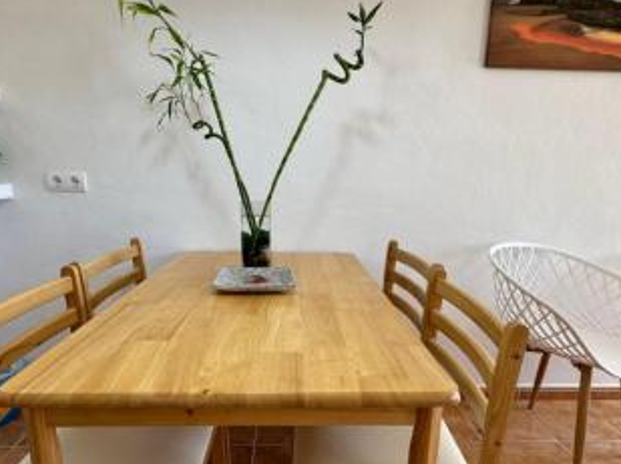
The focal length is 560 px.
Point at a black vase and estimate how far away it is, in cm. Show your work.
Location: (256, 236)
Edge pixels: (256, 201), (256, 266)
Size in pixels = 266 − 201 = 65 px
Actual size ≈ 17.8 cm
Depth = focal length × actual size / size in pixels = 560 × 17.8 / 65 = 153.4 cm
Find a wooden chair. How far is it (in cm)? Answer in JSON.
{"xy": [384, 450], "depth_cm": 113.9}
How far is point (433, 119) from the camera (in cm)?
198.2
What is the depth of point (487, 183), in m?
2.048
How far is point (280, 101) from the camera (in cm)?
193.8
